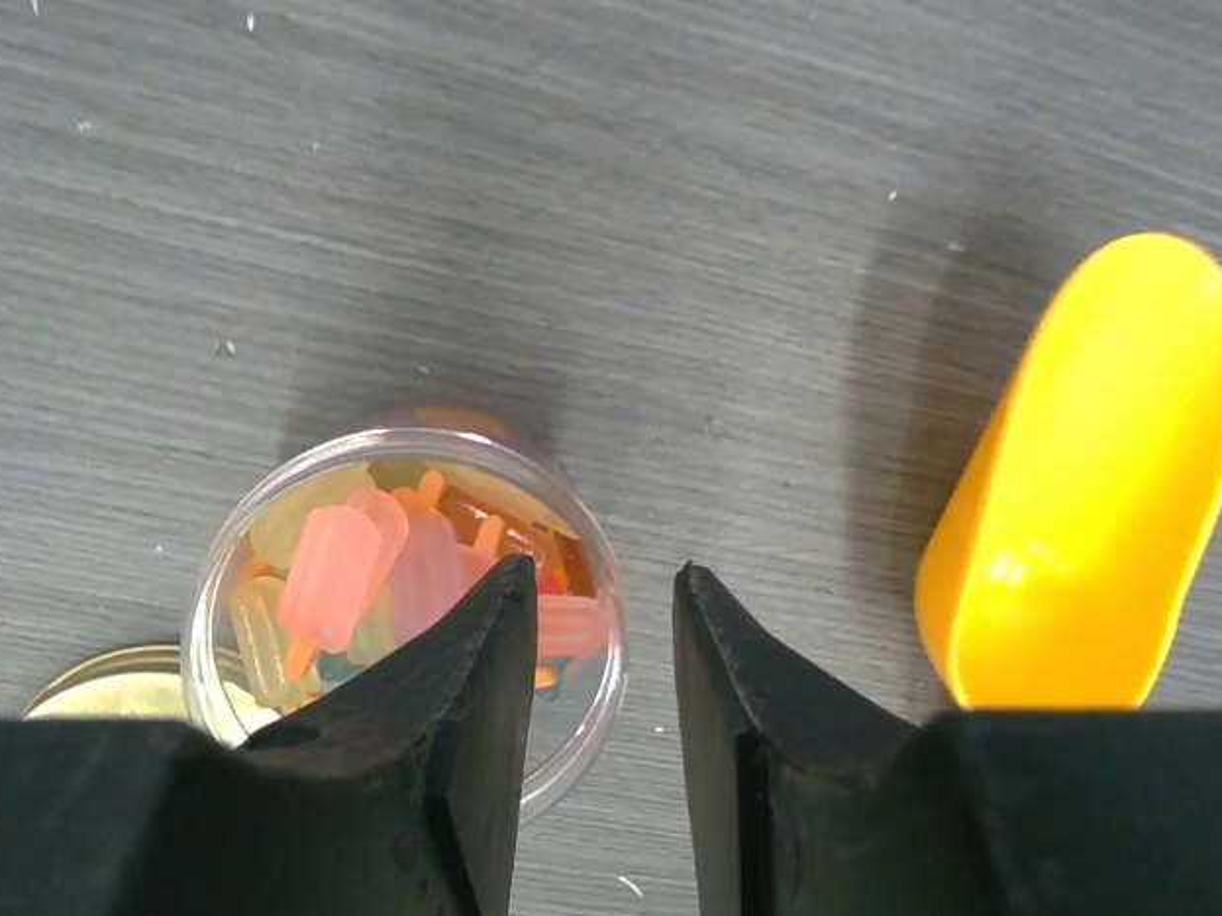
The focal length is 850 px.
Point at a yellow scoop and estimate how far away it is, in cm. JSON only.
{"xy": [1066, 548], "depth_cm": 20.9}
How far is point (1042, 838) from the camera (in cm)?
3.4
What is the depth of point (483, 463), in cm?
15.9
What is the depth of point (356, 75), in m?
0.19
